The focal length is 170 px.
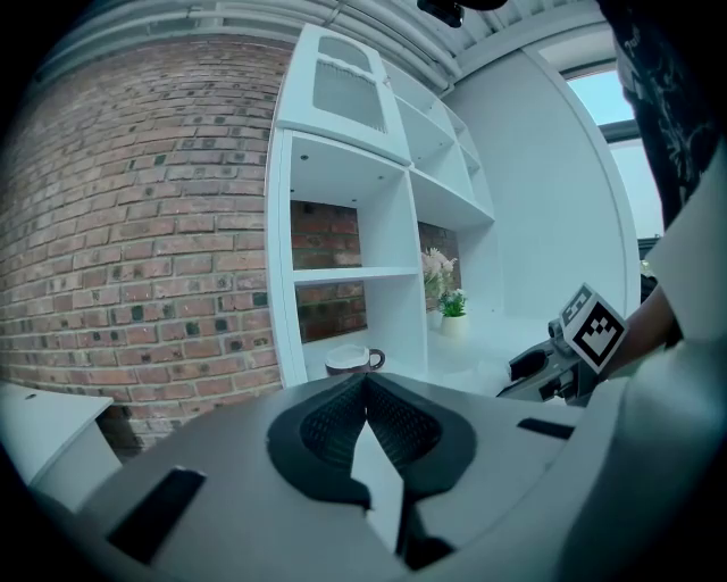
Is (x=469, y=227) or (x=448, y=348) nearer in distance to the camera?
(x=448, y=348)

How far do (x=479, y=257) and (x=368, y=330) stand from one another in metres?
0.751

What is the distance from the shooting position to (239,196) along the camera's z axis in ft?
1.356

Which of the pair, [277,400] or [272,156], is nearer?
[277,400]

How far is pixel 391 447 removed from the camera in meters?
0.076

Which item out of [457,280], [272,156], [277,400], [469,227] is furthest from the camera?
[457,280]

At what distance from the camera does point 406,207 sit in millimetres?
366

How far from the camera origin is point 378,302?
19.18 inches

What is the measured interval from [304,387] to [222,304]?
475mm

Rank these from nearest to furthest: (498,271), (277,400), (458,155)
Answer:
(277,400)
(458,155)
(498,271)

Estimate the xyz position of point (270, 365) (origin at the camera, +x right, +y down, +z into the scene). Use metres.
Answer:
(-0.284, 0.230, 0.463)

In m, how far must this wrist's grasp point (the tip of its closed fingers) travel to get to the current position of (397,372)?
0.316

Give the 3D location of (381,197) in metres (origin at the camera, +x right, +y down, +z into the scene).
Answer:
(0.047, -0.253, 0.431)

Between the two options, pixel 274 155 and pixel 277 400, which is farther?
pixel 274 155

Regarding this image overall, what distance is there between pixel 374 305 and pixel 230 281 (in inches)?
16.66

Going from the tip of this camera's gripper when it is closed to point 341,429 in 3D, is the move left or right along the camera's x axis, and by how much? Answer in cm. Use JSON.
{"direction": "left", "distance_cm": 2.0}

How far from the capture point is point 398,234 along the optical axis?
39.8 cm

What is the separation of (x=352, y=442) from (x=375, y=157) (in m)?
0.430

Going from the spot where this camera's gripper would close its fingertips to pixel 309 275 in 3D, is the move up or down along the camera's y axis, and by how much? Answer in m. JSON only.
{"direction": "up", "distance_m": 0.074}

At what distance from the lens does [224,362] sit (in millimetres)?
389

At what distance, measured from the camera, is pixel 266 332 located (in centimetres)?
46.2

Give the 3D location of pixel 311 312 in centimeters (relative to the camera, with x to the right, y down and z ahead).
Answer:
(-16.9, 7.1, 54.1)

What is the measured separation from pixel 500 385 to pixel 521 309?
2.598ft

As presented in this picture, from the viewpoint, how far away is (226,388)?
384 mm

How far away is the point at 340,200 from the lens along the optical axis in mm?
470

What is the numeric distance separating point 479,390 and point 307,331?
485 millimetres

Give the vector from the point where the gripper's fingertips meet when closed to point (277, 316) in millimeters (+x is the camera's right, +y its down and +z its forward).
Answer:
(-121, -19, 100)
